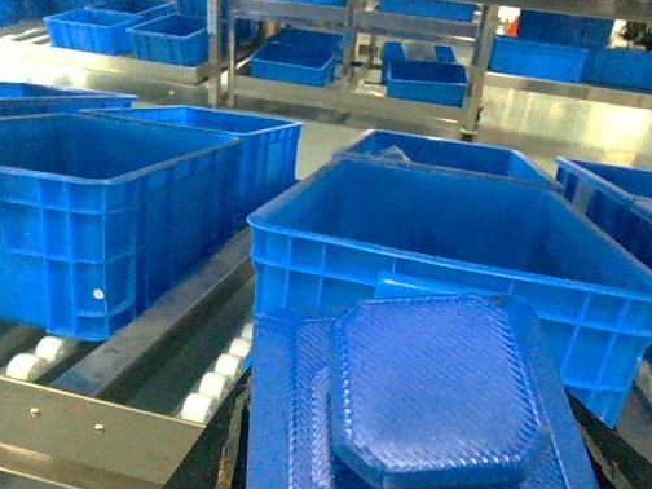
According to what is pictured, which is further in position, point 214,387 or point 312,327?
point 214,387

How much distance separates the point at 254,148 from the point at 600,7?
0.688 m

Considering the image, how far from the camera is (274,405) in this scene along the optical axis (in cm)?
6.9

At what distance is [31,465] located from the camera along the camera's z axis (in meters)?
0.452

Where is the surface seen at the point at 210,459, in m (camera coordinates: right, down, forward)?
(-0.015, 0.029, 0.068)

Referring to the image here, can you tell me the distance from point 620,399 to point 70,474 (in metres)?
0.457

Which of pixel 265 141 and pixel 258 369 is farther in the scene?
pixel 265 141

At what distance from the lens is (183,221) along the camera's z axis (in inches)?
25.66

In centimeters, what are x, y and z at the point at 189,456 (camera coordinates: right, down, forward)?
(-1.9, 3.0, 7.4)

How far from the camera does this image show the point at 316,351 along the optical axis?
7.2 cm

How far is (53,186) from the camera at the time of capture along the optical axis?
0.472 metres

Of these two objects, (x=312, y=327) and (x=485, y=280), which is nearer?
(x=312, y=327)

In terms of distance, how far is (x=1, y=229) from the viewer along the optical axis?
0.497 meters

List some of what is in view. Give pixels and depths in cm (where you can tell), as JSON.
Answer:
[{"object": "blue bin", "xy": [456, 246]}, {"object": "bottom shelf", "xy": [35, 427], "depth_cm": 44.1}]

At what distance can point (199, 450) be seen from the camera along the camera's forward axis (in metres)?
0.072

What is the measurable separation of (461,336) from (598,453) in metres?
0.027

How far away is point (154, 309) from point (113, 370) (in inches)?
4.29

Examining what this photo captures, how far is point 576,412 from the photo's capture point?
7.8cm
